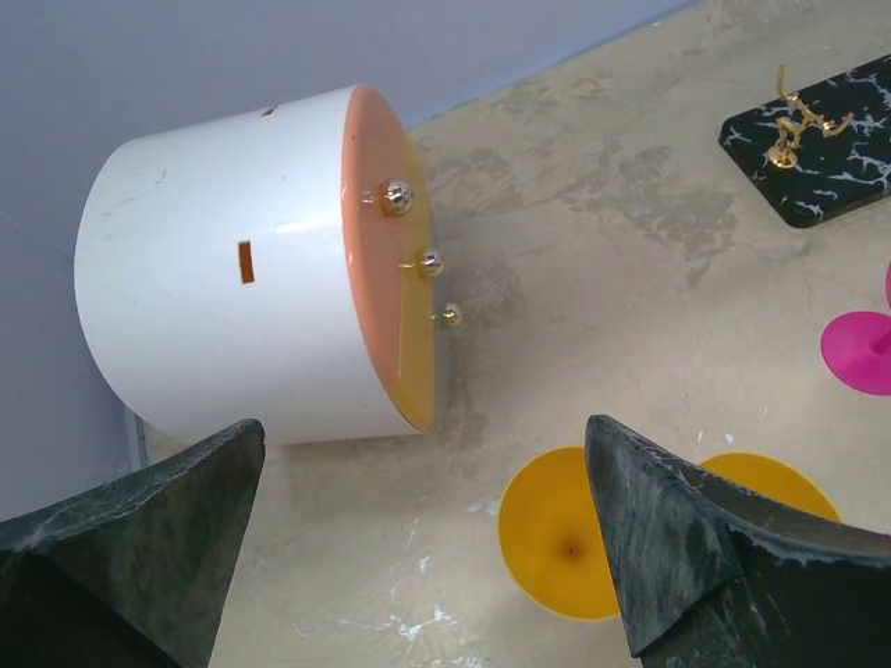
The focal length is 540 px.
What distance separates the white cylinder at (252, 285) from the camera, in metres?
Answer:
0.284 metres.
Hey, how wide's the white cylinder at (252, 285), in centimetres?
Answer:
19.9 centimetres.
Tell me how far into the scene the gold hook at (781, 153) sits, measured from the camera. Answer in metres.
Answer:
0.512 metres.
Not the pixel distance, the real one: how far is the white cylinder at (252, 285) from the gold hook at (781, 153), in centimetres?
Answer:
50.1 centimetres.
